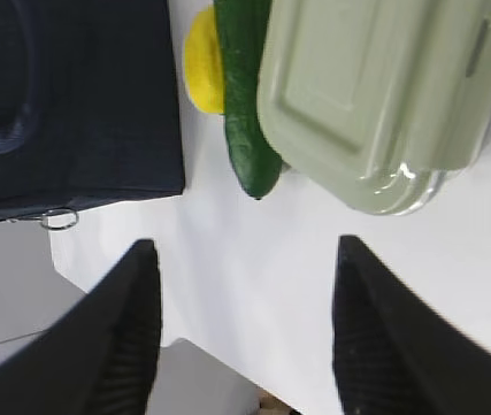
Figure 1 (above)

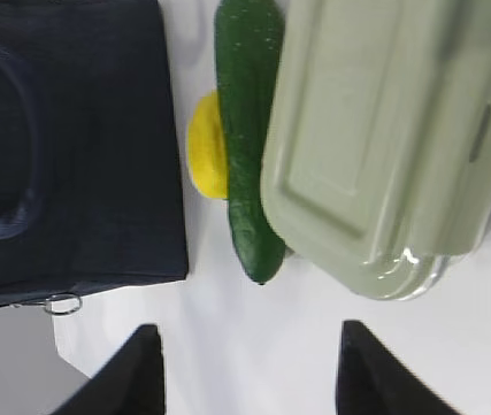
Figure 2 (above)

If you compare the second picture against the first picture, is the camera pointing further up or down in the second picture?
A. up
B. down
A

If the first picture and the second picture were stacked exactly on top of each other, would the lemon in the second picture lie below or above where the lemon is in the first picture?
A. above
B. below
B

